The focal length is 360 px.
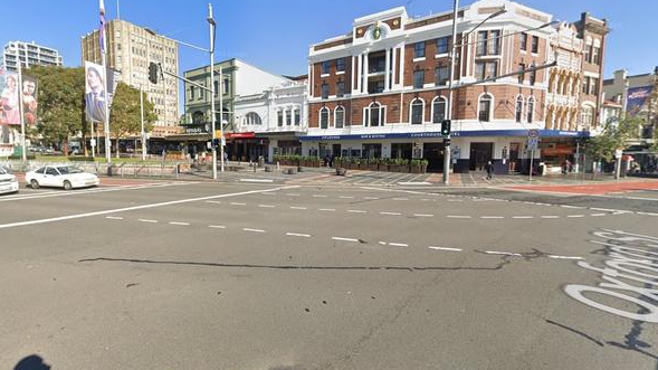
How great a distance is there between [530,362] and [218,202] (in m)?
12.5

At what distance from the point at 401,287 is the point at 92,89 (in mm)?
30099

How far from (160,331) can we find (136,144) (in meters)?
78.4

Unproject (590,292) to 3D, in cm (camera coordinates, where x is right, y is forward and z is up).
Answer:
(359, 504, -147)

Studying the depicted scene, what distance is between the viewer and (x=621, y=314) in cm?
435

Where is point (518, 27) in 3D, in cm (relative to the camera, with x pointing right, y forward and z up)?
(1587, 3094, 1317)

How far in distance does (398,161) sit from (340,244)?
26844 millimetres

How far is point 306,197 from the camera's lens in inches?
644

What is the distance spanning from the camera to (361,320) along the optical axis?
13.5 ft

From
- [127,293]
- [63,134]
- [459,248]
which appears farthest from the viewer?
[63,134]

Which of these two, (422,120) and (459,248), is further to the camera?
(422,120)

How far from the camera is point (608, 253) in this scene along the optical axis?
7230 millimetres

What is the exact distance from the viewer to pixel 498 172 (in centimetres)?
3176

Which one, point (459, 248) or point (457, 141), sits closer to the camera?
point (459, 248)

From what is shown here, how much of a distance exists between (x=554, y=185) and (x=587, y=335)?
23988 millimetres

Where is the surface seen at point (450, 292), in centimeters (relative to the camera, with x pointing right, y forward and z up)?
(166, 499, -147)

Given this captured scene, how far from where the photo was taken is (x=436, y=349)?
350 cm

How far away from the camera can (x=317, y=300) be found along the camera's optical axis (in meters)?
4.67

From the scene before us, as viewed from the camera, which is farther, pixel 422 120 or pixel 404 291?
pixel 422 120

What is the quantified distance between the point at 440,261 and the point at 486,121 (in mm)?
28301

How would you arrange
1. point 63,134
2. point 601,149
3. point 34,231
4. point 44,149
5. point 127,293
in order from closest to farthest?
point 127,293 < point 34,231 < point 601,149 < point 63,134 < point 44,149

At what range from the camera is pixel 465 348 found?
3.53 metres

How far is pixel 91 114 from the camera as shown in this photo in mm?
27564
